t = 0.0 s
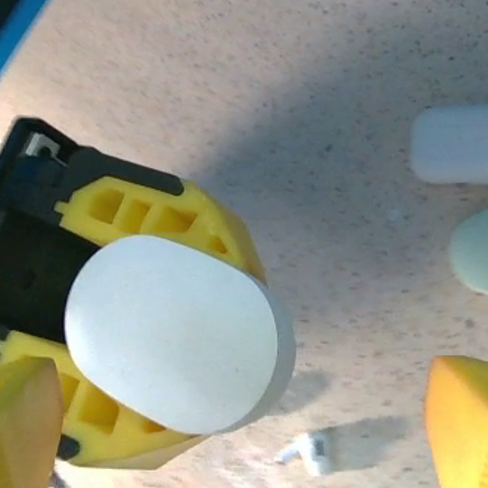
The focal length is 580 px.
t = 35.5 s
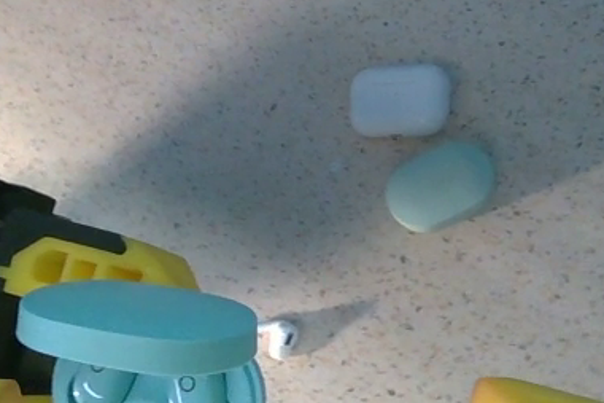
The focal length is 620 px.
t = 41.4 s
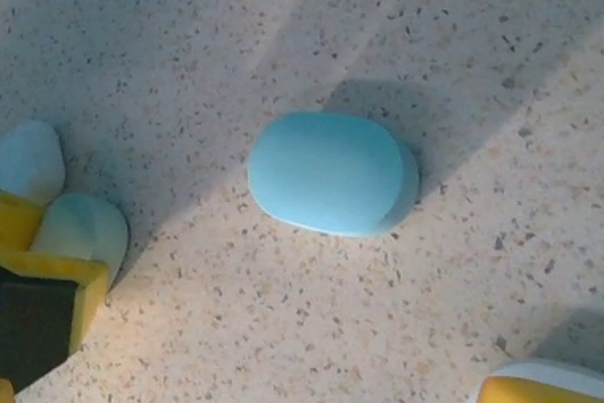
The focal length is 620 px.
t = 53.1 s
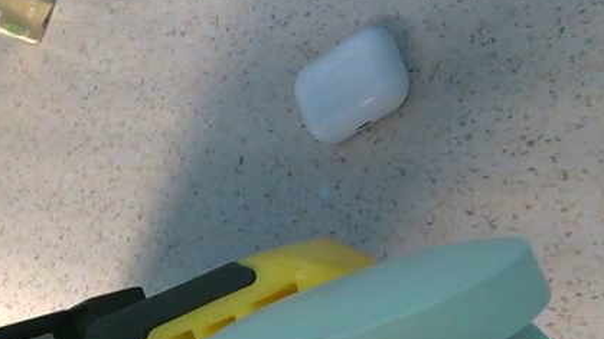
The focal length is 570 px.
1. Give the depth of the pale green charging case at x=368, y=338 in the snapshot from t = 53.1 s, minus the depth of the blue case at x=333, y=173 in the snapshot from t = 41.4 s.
-13.9 cm.
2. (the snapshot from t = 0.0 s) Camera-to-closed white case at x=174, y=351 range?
13.5 cm.
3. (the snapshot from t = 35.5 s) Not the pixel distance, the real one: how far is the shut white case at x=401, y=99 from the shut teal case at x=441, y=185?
6.1 cm.
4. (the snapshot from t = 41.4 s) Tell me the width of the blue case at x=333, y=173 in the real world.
4.1 cm.
